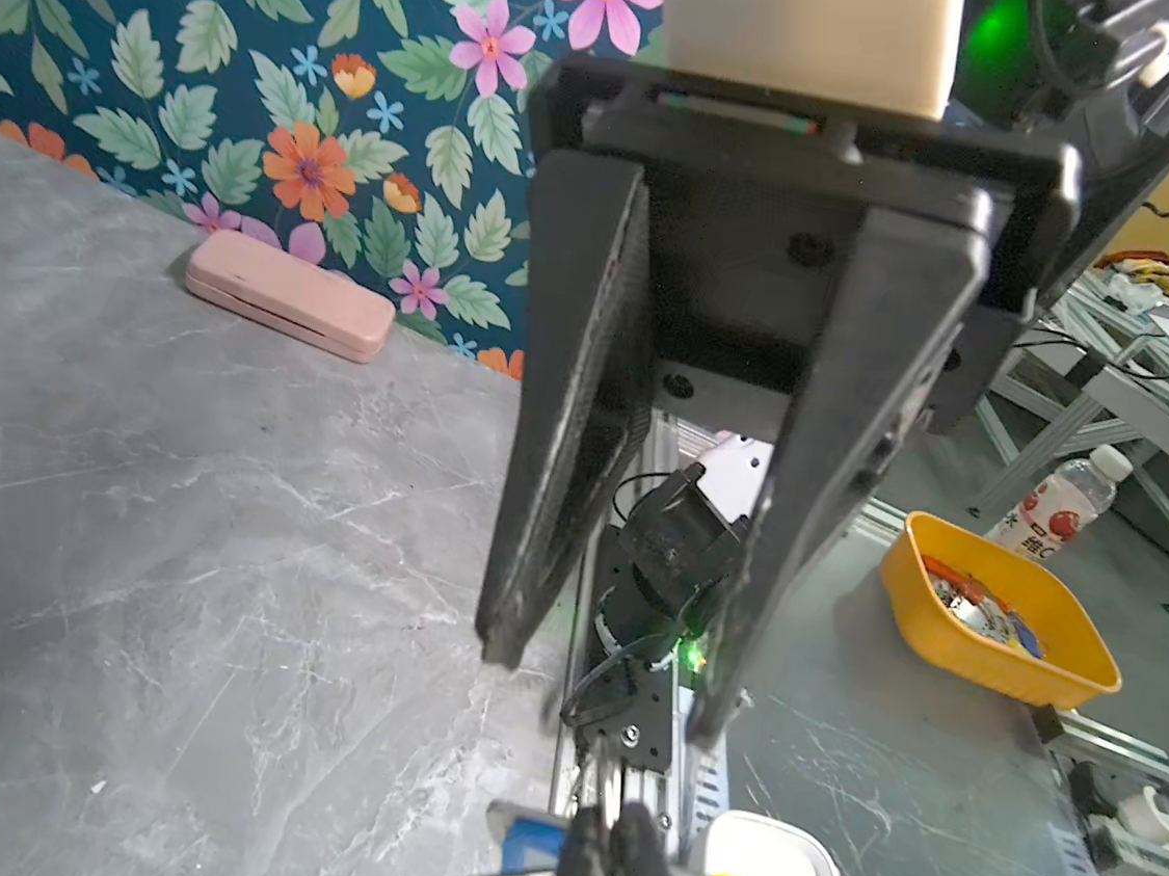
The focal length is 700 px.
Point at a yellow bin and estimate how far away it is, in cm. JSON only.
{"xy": [1075, 670], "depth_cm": 74.7}
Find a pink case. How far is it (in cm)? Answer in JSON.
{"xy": [244, 276], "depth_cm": 59.3}
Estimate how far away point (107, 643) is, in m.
0.38
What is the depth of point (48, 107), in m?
0.67
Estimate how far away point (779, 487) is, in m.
0.10
